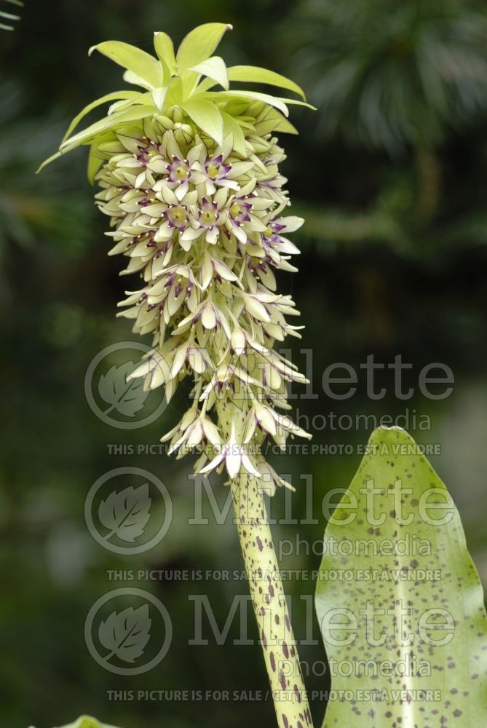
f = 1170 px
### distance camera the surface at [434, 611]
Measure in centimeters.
about 52.4 cm

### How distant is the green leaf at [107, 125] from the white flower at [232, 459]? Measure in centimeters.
about 14.3 cm

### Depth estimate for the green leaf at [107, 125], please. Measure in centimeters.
about 45.6 cm

